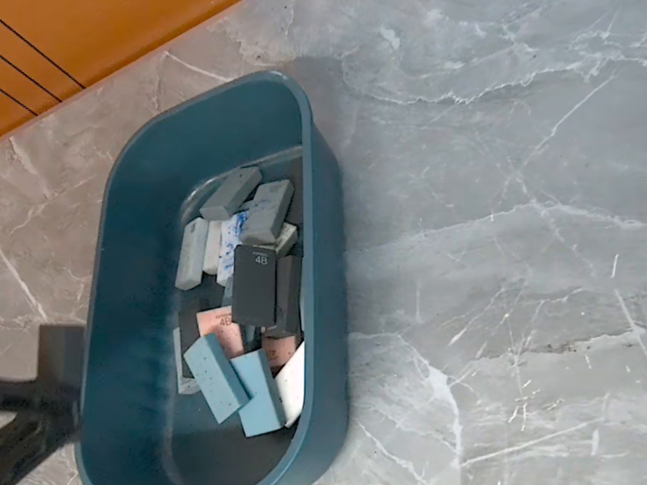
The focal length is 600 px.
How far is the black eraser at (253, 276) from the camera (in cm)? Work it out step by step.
True size ~ 4.6 cm
Edges: (252, 325), (255, 245)
Apparent size = sqrt((255 - 252)**2 + (325 - 245)**2) = 80 px
Depth = focal length * true size / apparent size = 600 * 4.6 / 80 = 34.5 cm
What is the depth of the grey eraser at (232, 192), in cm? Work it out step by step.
True size ~ 4.8 cm
Edges: (209, 219), (253, 168)
Apparent size = sqrt((253 - 209)**2 + (219 - 168)**2) = 67 px
Depth = focal length * true size / apparent size = 600 * 4.8 / 67 = 43.0 cm
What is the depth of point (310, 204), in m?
0.323
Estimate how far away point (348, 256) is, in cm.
38.3
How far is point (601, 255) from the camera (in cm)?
30.9
